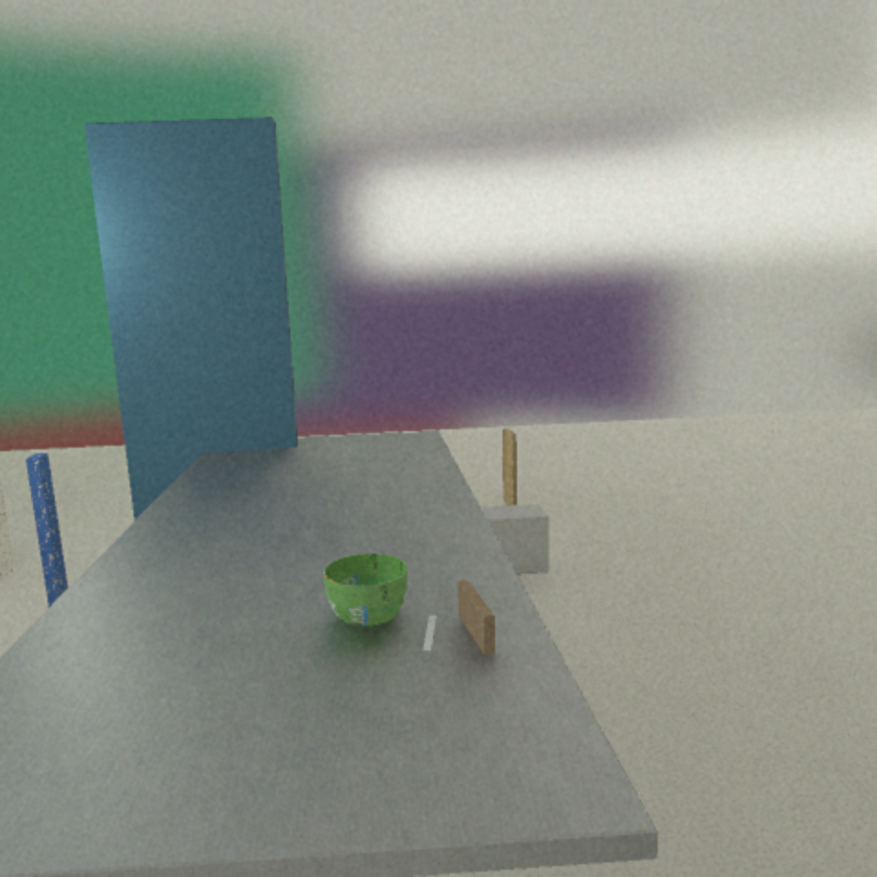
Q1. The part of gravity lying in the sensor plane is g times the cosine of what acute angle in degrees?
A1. 12

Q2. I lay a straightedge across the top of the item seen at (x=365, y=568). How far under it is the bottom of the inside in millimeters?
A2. 63

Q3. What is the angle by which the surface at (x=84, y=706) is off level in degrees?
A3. 0

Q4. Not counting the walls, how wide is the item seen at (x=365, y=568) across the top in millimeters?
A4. 116

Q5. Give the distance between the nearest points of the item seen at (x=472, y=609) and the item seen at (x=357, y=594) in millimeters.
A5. 72

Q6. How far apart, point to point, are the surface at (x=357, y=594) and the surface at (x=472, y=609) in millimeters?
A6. 155

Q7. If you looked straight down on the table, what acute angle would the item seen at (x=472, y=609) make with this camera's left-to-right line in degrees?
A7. 75

